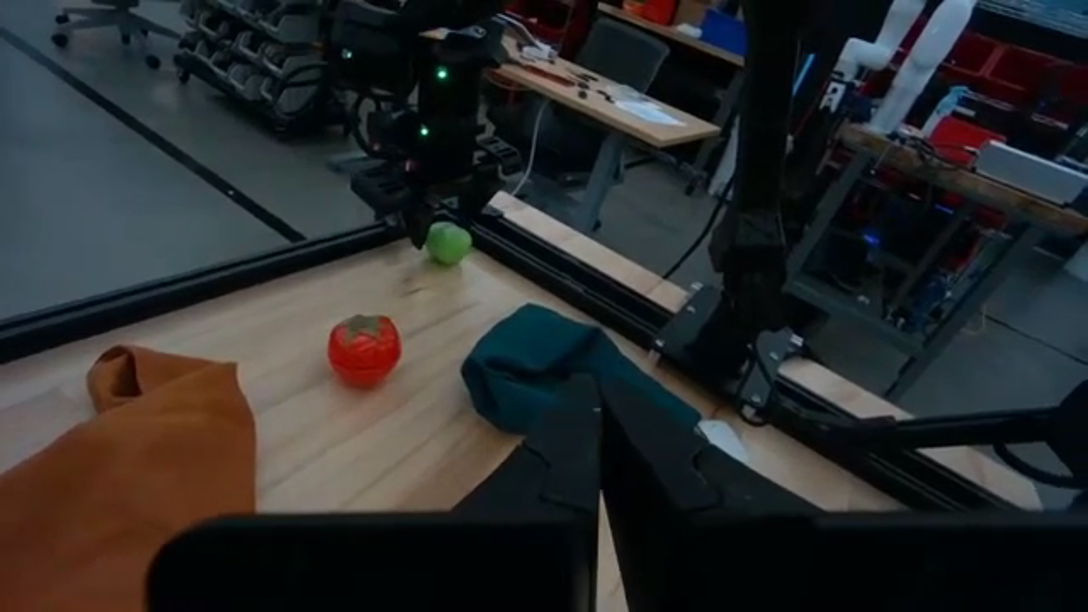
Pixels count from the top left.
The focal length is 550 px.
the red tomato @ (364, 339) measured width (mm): 52
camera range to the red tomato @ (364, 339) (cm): 41.0
